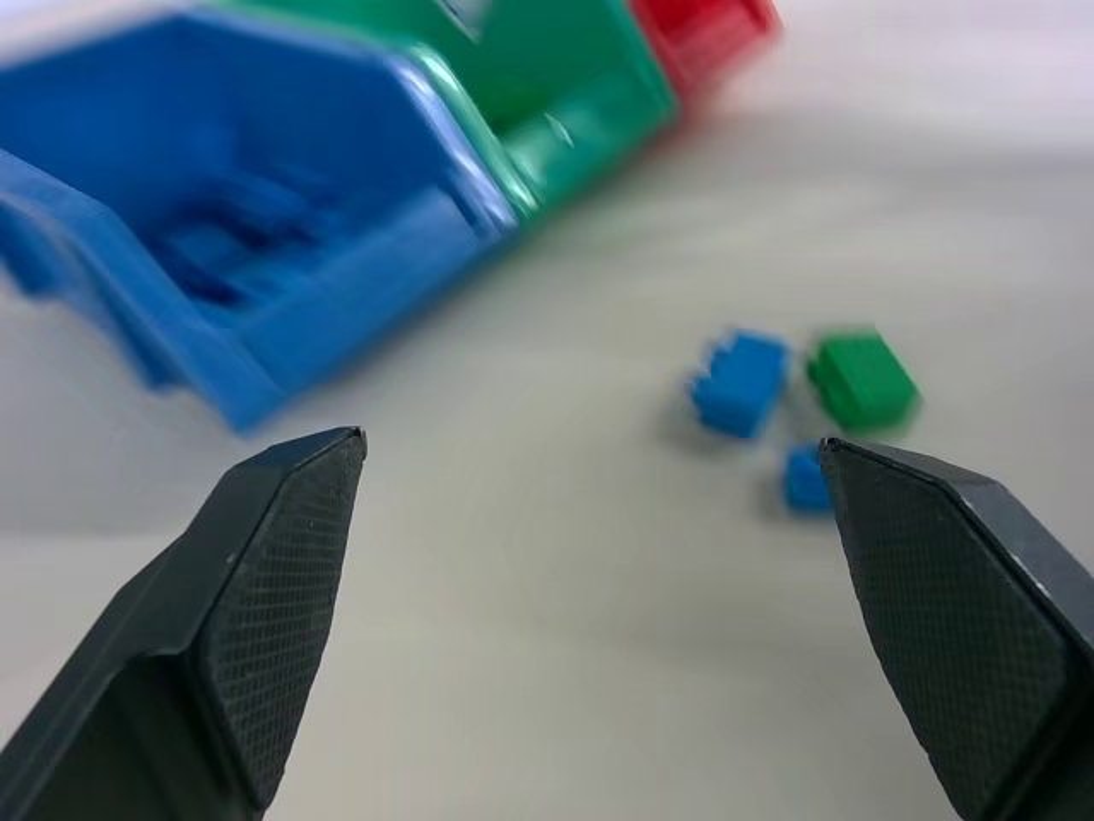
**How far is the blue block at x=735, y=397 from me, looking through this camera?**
roughly 0.20 m

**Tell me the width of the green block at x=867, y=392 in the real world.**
roughly 0.03 m

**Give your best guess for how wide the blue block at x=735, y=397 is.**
roughly 0.02 m

